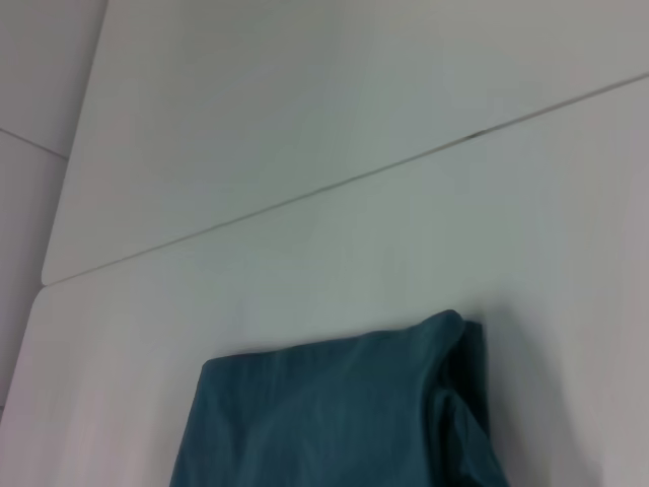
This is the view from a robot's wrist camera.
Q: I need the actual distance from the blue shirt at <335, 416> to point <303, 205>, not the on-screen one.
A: About 19.6 centimetres apart.
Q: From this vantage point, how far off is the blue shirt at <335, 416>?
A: I'd estimate 39.5 centimetres.
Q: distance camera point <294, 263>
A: 50.6 centimetres.
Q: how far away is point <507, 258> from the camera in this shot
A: Close to 37.4 centimetres.
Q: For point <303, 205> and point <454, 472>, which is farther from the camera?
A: point <303, 205>
